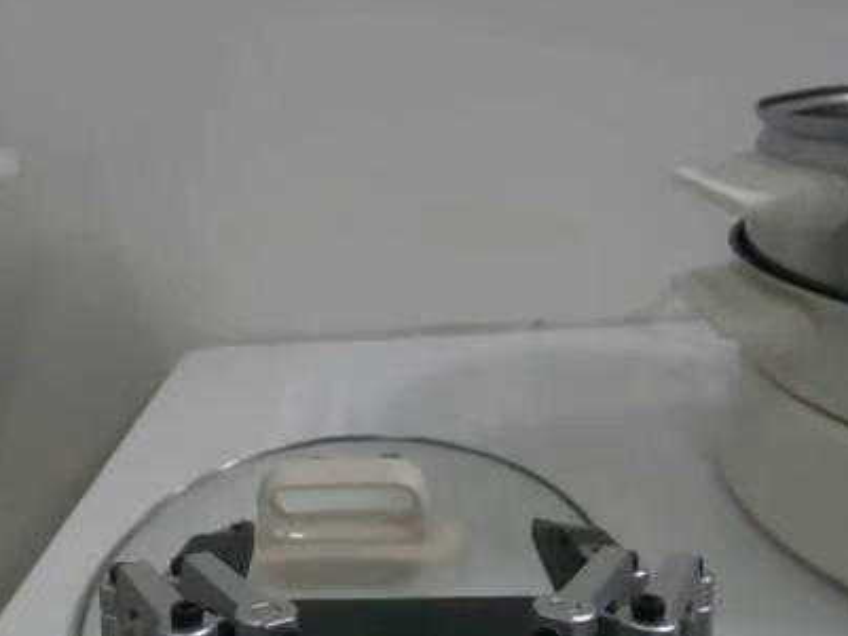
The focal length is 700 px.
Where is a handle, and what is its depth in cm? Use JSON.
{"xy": [787, 197], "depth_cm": 28.9}
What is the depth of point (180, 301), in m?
0.69
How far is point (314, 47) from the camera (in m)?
0.60
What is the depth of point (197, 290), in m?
0.69
